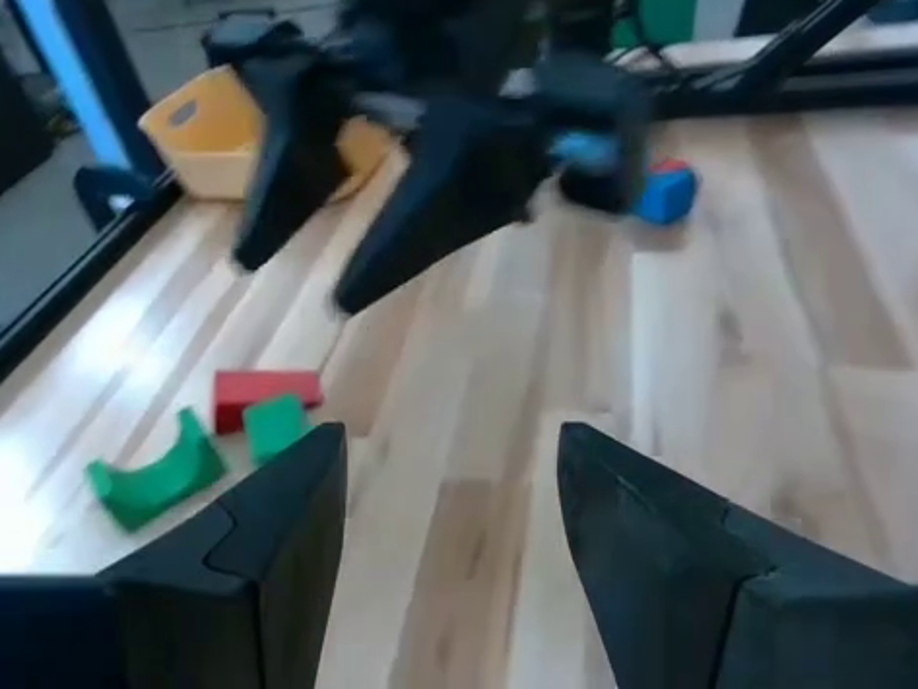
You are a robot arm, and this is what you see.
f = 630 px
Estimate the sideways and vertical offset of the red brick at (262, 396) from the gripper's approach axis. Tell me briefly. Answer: The gripper should go 88 millimetres left and 90 millimetres down.
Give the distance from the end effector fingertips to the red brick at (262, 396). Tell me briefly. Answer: It measures 254 millimetres.
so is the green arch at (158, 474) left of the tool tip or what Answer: yes
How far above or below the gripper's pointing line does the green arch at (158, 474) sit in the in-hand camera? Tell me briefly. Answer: 118 millimetres down in the wrist view.
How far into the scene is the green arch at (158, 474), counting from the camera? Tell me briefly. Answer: Approximately 324 millimetres.
